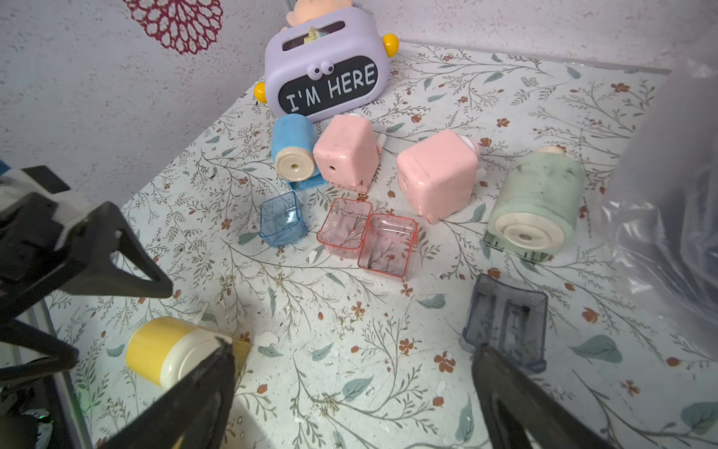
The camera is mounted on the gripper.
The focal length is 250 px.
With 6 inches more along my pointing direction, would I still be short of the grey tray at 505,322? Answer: nope
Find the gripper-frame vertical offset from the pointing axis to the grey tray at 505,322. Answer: 3.6 inches down
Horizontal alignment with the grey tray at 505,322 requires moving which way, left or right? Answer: right
